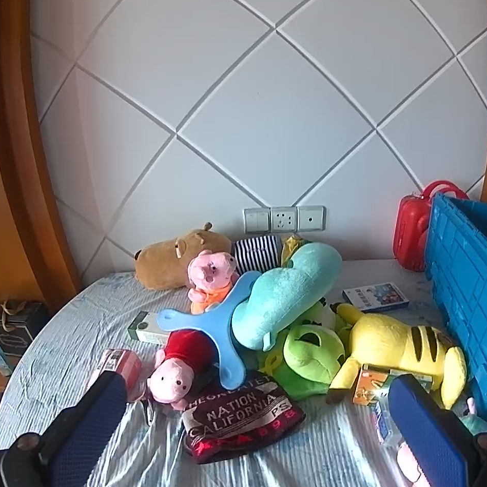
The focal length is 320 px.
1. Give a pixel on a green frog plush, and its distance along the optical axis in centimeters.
(307, 356), 57.5 cm
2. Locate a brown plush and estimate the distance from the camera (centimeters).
(174, 255), 89.0 cm
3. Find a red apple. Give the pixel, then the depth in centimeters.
not visible
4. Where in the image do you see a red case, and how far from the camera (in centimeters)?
(415, 229), 85.4 cm
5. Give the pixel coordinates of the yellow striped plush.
(400, 347)
